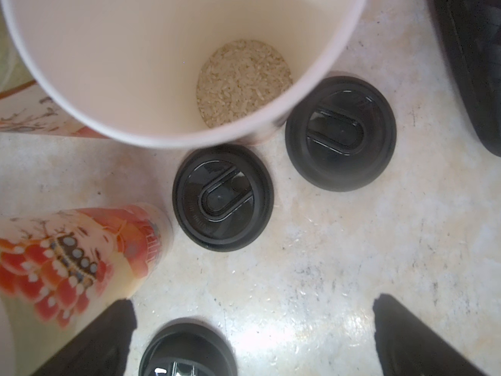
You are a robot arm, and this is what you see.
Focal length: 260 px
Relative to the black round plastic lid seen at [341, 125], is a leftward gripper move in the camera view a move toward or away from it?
away from
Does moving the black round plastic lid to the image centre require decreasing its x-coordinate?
yes
